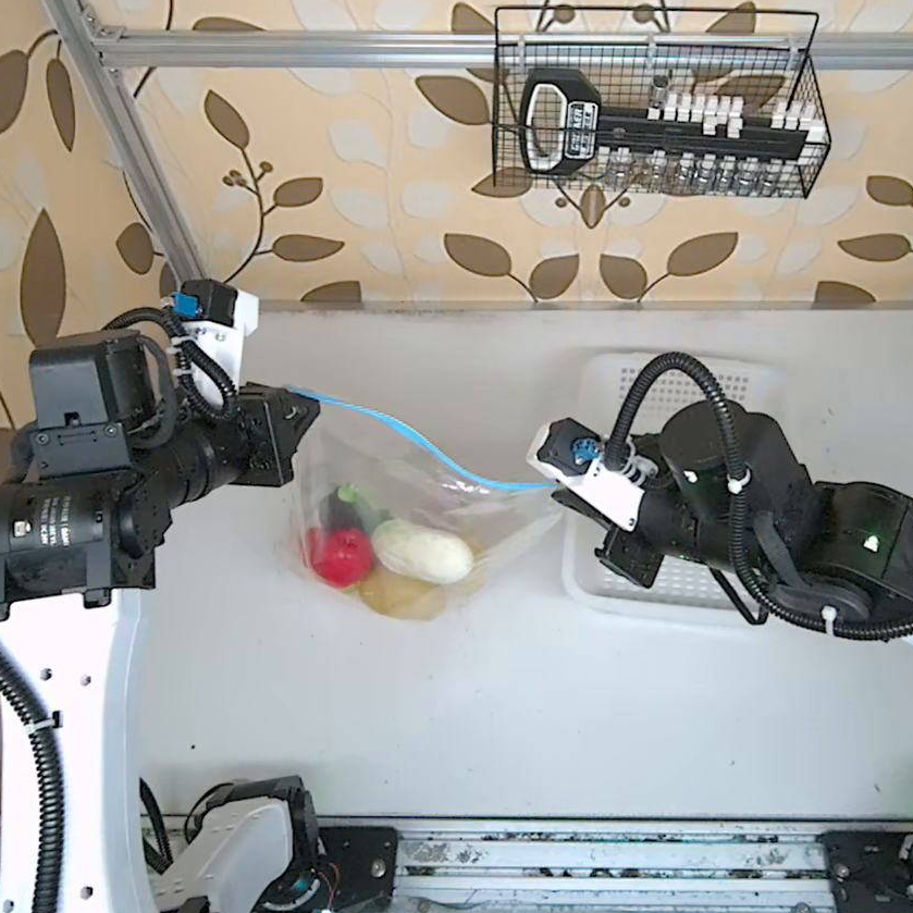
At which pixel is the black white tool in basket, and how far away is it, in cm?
(564, 131), 85.7 cm
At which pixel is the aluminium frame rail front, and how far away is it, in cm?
(456, 864), 76.2 cm
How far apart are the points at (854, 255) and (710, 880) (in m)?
0.85
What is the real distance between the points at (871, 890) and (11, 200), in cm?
107.5
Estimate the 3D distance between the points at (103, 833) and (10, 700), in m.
0.08
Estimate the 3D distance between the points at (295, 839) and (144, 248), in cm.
80.2
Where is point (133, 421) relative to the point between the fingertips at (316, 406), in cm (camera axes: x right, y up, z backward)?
-5.9, -0.5, 17.8
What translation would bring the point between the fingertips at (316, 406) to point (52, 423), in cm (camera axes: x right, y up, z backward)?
-8.9, -0.5, 20.8
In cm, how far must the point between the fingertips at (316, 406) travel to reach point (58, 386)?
22.8
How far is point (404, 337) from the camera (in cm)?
122.3
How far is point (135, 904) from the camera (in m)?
0.39
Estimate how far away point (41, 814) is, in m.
0.36
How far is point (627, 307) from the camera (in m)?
1.25
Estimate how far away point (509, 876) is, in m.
0.76
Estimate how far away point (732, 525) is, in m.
0.47
